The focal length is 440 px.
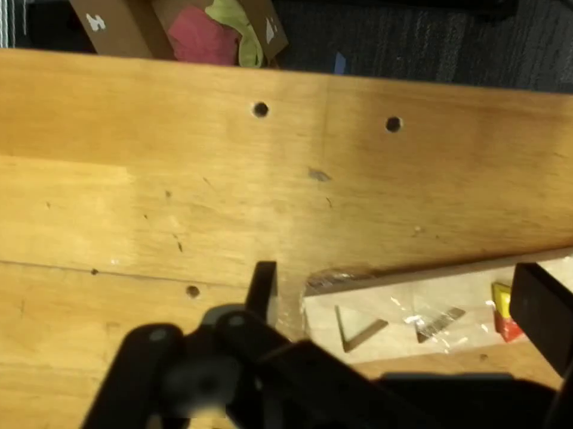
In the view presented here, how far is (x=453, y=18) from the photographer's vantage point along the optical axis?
40.61 inches

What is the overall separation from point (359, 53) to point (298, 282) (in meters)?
0.929

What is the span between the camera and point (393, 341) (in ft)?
0.918

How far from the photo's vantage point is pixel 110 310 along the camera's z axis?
31.6 centimetres

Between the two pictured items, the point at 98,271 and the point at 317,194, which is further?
the point at 98,271

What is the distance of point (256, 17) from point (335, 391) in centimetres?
90.4

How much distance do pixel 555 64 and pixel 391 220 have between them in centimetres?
103.0

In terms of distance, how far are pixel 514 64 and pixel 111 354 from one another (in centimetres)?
109.2

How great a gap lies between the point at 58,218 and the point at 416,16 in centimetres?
100.1

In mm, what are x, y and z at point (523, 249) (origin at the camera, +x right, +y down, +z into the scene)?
(145, 21, 259)

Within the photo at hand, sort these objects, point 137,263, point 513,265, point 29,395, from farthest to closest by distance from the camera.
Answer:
point 29,395 → point 137,263 → point 513,265

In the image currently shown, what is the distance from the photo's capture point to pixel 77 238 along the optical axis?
29.8 cm

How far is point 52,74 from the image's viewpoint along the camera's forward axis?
0.267m

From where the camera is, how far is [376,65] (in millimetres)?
1083

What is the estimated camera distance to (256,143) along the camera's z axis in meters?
0.263

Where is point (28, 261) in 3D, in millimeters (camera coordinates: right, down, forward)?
(-174, 32, 308)

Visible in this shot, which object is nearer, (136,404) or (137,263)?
(136,404)

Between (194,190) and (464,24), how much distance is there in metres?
1.000

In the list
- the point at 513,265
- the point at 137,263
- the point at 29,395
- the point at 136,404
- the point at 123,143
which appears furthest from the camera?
the point at 29,395

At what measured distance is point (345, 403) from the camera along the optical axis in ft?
0.257

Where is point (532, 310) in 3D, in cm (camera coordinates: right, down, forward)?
(8.2, 3.2, 14.1)

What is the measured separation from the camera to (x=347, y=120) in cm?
25.2

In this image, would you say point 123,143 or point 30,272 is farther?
point 30,272
